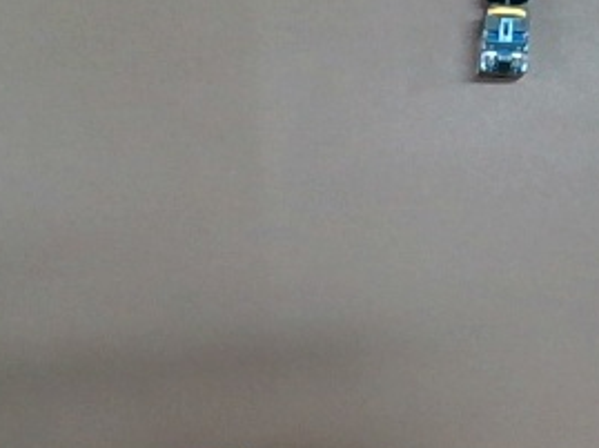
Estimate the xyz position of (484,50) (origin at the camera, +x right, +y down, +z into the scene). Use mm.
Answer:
(120, -111, 565)

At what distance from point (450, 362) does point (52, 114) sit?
327mm

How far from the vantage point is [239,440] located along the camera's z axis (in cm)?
62.2

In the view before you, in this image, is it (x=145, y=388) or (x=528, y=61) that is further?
(x=145, y=388)

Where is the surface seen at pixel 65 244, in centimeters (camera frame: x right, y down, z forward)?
(-16.4, 1.6, 63.2)

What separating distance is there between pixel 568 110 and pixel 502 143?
0.164 ft

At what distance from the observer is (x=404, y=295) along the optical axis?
1.979 feet

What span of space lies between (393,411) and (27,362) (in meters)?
0.27

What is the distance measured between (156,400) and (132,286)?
8.4 centimetres

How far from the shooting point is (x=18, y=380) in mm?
640

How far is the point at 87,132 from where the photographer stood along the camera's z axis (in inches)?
24.66

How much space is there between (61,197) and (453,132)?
0.28m

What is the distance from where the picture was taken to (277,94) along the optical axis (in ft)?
2.00

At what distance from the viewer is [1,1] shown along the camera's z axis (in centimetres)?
63.0

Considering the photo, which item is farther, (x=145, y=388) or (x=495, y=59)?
(x=145, y=388)

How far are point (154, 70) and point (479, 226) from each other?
0.810ft

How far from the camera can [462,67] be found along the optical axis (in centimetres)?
59.3

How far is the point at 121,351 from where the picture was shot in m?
0.63

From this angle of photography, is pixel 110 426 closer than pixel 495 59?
No

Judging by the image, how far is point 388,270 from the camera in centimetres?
60.4

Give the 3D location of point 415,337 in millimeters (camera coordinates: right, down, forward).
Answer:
(82, 81, 603)
